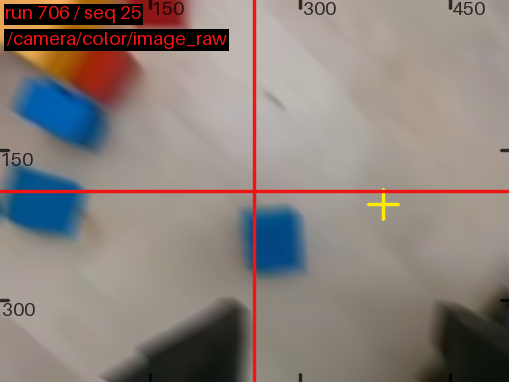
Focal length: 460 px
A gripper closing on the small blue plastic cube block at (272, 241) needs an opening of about 34 millimetres.
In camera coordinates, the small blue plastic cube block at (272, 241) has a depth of 280 millimetres.
